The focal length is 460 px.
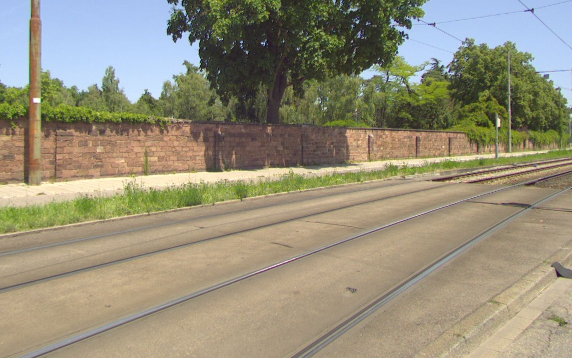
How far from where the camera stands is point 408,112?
7092 centimetres

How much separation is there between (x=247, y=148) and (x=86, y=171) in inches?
311

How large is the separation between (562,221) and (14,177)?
1309 cm

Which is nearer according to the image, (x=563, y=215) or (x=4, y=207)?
(x=4, y=207)

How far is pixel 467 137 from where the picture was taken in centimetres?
4390

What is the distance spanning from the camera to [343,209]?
32.7 feet

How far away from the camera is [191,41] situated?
1983cm

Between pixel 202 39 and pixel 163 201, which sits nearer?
pixel 163 201

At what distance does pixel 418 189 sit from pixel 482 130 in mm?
35589

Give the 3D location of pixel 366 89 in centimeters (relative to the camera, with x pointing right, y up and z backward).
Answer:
(980, 1079, -5811)

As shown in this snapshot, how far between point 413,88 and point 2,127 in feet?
216

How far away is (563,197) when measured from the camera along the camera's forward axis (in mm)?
12675

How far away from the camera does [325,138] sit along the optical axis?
83.0ft

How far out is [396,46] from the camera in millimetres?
23214

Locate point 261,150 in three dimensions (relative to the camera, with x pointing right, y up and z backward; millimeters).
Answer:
(-1164, 1261, -21035)

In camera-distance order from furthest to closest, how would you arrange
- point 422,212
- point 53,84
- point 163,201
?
point 53,84, point 422,212, point 163,201

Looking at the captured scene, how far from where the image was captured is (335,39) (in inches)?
803

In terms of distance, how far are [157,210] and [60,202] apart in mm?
2077

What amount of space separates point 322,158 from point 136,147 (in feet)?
39.2

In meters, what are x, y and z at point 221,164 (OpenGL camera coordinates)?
(-2.69, 0.58, -18.95)

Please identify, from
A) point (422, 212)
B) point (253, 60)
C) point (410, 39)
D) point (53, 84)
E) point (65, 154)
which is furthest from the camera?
point (53, 84)

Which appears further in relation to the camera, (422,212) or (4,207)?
(422,212)

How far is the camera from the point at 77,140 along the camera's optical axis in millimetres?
13804
